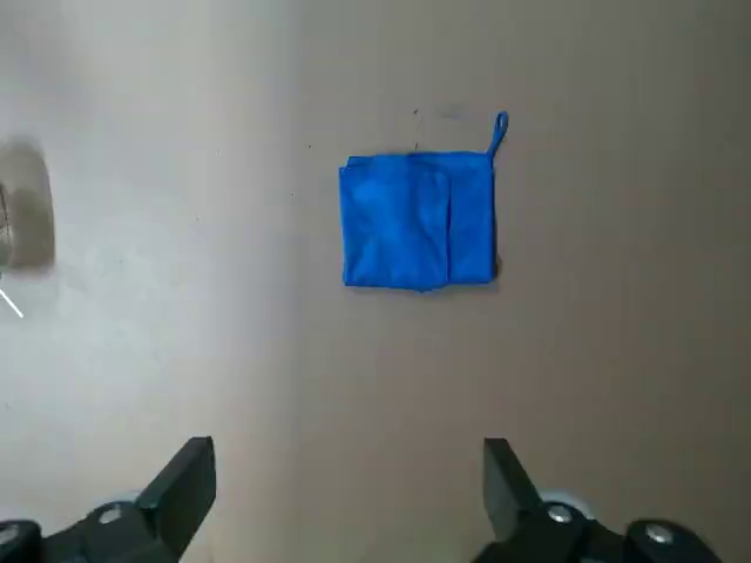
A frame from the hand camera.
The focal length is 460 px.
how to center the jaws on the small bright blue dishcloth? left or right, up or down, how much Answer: right 5.3 centimetres and up 9.4 centimetres
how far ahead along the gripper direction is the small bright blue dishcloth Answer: 36.1 centimetres
